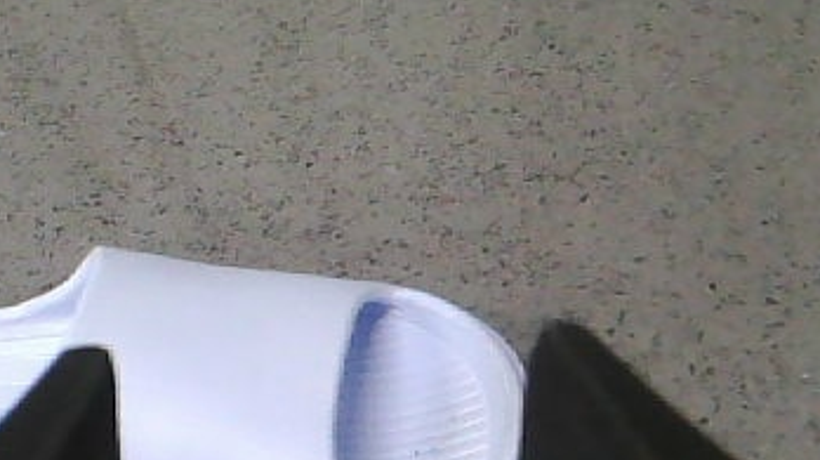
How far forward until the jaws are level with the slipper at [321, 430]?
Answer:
144 mm
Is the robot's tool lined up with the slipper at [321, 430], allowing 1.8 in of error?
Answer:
no
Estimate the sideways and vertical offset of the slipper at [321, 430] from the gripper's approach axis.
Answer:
right 1 mm and down 107 mm
